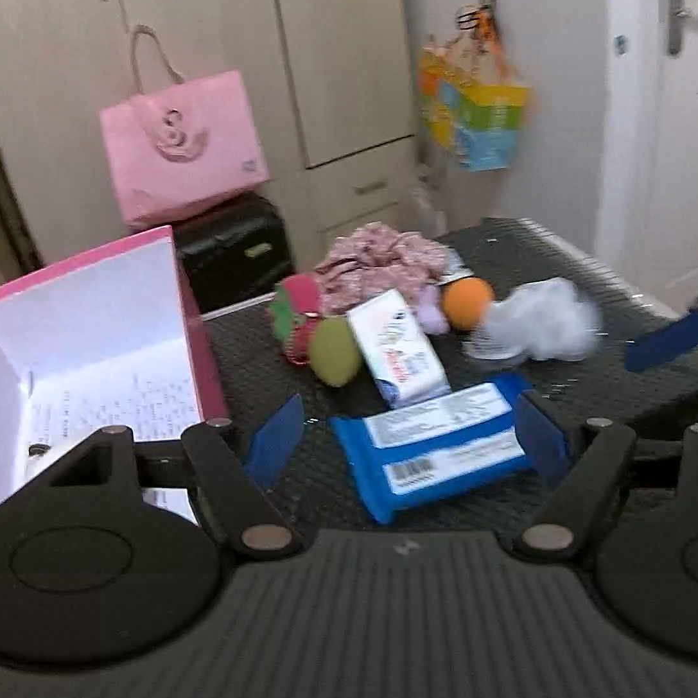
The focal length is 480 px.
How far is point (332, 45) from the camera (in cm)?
106.8
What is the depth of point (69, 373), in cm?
35.9
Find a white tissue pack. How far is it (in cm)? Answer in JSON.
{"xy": [399, 350], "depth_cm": 33.0}
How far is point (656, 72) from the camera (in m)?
0.744
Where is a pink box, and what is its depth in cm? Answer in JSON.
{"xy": [78, 302], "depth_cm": 34.1}
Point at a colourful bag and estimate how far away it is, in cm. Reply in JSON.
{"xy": [472, 115], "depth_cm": 89.8}
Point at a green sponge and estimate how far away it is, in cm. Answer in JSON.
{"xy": [334, 350], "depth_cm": 34.1}
